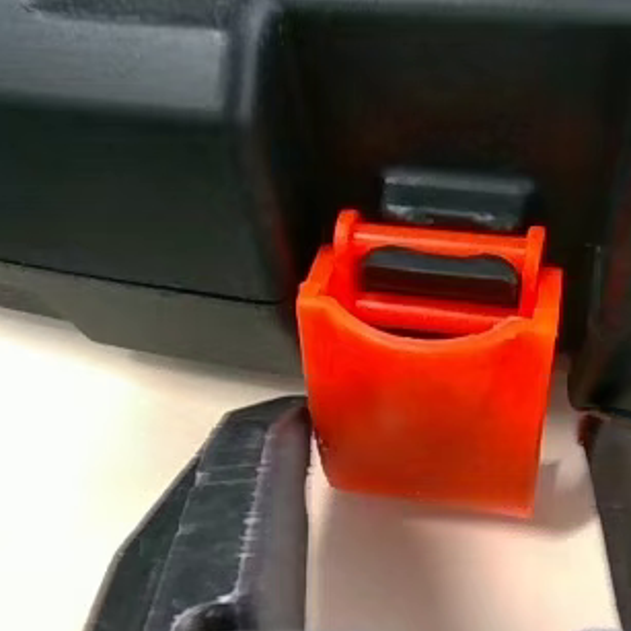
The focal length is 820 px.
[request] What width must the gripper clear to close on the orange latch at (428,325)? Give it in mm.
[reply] 26mm
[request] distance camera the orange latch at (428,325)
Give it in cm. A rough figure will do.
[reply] The depth is 9cm.
